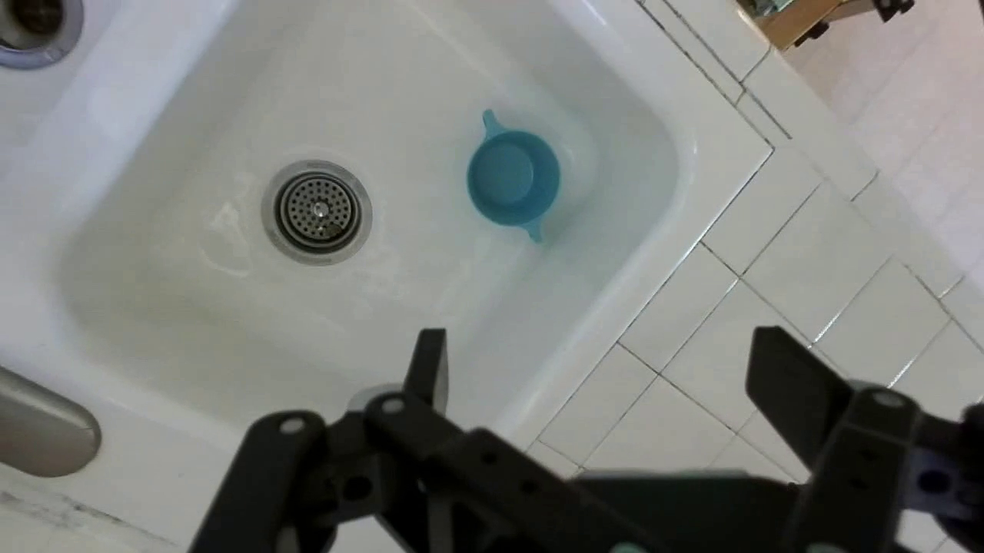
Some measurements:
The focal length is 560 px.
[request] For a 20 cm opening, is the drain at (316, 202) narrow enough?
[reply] yes
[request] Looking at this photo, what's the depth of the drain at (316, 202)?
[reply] Looks like 23.9 in.
